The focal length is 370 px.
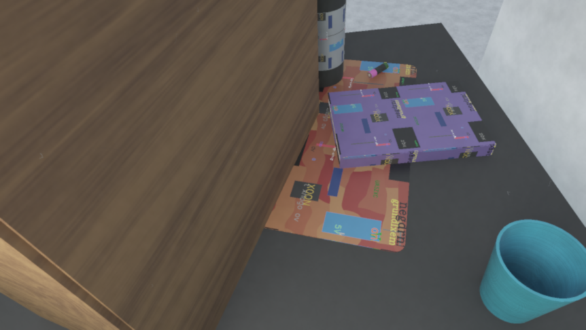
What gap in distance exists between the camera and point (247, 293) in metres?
0.472

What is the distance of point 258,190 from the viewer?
1.568 ft

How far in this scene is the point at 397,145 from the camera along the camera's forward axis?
59.1cm

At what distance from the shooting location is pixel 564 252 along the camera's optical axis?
395 millimetres

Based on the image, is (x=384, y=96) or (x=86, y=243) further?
(x=384, y=96)

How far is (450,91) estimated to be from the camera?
26.37 inches

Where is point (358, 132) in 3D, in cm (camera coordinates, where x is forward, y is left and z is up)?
(61.6, -10.9, 5.4)

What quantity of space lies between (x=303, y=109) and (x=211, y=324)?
33.9 cm

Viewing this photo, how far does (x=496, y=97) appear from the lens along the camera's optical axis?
93.4 centimetres

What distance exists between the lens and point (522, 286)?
0.354 metres

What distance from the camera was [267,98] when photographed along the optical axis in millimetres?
441

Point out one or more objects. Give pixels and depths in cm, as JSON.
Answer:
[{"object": "battery", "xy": [377, 70], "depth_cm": 74.7}, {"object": "book", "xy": [406, 125], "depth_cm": 61.9}, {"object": "cup", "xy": [535, 267], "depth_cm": 43.1}]

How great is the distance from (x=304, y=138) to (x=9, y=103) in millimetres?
495

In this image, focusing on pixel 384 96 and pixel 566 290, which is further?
pixel 384 96

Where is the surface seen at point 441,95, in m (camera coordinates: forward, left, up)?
(0.663, -0.268, 0.124)

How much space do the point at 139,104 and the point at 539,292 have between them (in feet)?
1.553

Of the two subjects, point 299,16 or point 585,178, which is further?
point 585,178

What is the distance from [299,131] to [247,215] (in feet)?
0.624
